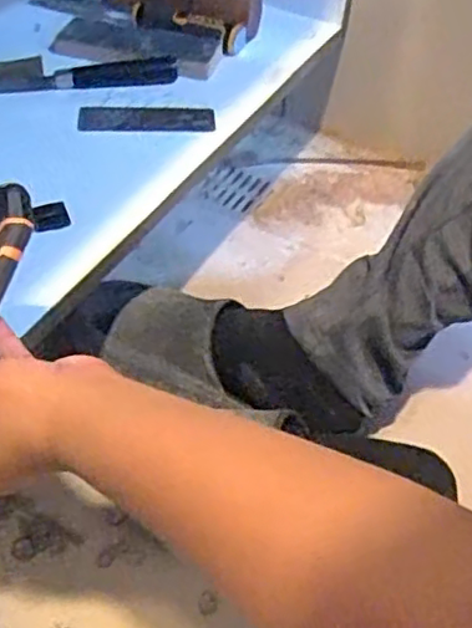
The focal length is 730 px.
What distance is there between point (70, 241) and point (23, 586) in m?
0.276

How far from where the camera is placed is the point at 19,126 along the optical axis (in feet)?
2.363

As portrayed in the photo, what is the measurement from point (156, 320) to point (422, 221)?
0.800 feet

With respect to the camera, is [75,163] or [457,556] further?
[75,163]

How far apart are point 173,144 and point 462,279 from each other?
300 mm

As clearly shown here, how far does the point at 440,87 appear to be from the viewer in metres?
0.890

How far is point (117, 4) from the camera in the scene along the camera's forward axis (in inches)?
34.27

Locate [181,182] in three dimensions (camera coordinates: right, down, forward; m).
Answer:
(-0.051, -0.121, 0.664)

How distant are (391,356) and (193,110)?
1.088 ft

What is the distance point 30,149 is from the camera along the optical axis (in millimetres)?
685

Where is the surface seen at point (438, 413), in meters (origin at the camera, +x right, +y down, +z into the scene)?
(0.194, 0.095, 0.711)

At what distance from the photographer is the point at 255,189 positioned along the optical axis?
944 mm

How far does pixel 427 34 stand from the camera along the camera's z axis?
855mm

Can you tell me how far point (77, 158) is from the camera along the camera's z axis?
68.3cm

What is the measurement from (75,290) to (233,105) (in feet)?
0.996

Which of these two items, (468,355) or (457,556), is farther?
(468,355)

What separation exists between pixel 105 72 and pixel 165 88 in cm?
6.6

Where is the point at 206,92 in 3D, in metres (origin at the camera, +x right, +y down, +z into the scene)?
(-0.033, -0.236, 0.775)

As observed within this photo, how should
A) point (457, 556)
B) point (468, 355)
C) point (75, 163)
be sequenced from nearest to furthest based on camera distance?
point (457, 556) < point (75, 163) < point (468, 355)

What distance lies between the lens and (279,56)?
0.833 m

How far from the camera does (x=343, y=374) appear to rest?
1.999 ft

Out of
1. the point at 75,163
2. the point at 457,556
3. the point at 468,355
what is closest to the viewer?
the point at 457,556
